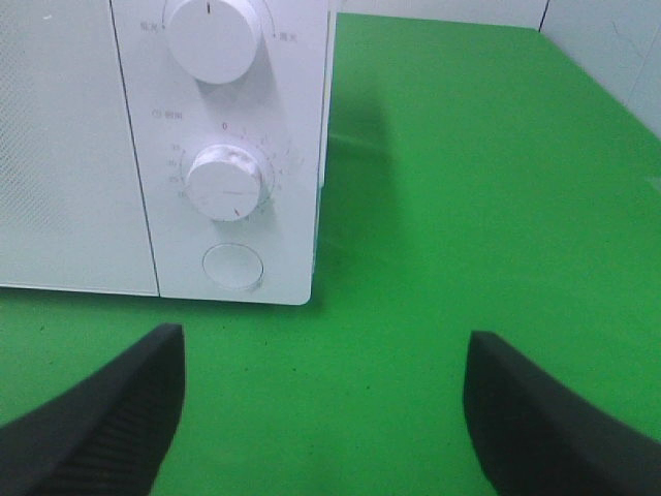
What's the distance to the timer knob at (214, 35) from the camera position?
A) 13in
B) 21in
C) 8in
C
For the round button at (232, 266), is its width over 3in?
A) No
B) Yes
A
Of the two, the microwave and the round button at (232, 266), which one is farther back?
A) the microwave
B) the round button
B
